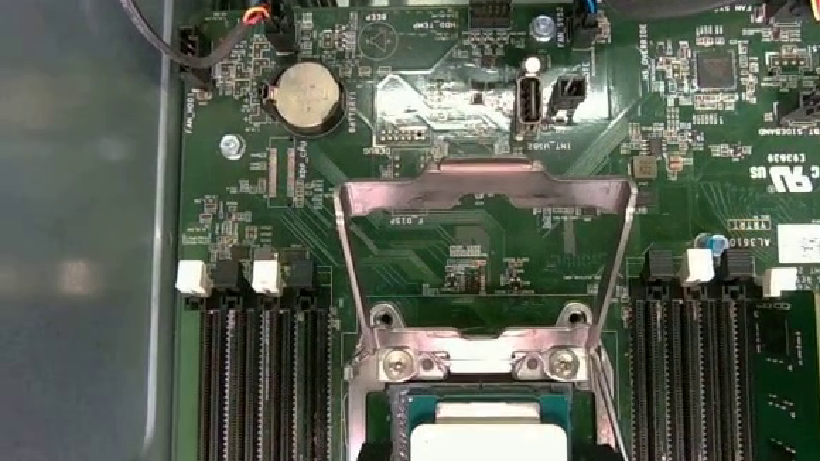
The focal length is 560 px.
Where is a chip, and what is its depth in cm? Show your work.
Location: (714, 64)
Edge pixels: (696, 69), (734, 69)
Size in the image = 734 - 696 = 38 px
True size ~ 1.1 cm
Depth = focal length * true size / size in the image = 560 * 1.1 / 38 = 16.2 cm
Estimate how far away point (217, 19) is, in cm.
17.3
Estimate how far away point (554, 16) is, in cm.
17.0
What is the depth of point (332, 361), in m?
0.162
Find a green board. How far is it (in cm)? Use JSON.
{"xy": [686, 95], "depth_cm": 16.8}
